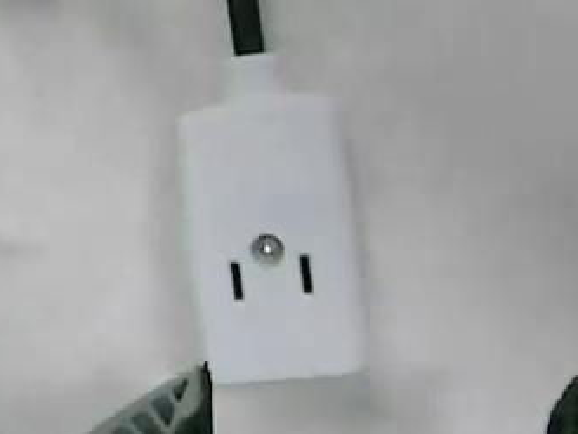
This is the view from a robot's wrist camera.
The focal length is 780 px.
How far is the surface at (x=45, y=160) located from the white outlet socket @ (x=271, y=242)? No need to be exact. 48 mm
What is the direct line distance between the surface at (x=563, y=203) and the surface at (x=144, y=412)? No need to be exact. 84 mm
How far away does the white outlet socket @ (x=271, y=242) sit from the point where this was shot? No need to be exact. 147 mm
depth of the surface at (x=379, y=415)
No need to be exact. 155 mm
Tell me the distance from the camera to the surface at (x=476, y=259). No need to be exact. 148 mm
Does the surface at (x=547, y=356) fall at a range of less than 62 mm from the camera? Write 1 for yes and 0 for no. 0
